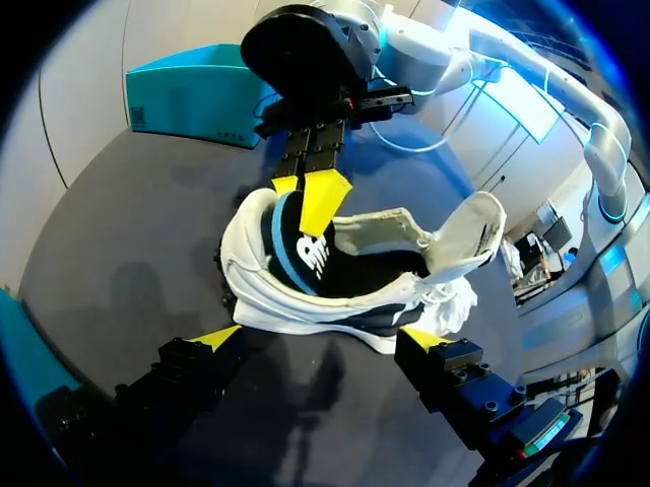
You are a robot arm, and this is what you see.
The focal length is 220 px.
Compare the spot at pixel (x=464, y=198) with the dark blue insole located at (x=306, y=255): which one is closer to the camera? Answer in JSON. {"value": "dark blue insole located at (x=306, y=255)"}
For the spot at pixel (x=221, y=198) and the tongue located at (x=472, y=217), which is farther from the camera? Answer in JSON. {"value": "spot at pixel (x=221, y=198)"}
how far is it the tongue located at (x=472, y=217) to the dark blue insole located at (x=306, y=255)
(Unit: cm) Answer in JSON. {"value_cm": 11.8}
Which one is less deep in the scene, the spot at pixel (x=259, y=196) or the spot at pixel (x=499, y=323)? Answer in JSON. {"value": "spot at pixel (x=259, y=196)"}
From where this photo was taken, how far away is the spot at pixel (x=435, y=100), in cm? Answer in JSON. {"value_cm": 143.1}
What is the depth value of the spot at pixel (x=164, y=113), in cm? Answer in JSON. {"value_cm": 24.3}
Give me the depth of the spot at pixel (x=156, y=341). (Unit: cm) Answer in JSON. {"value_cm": 14.3}
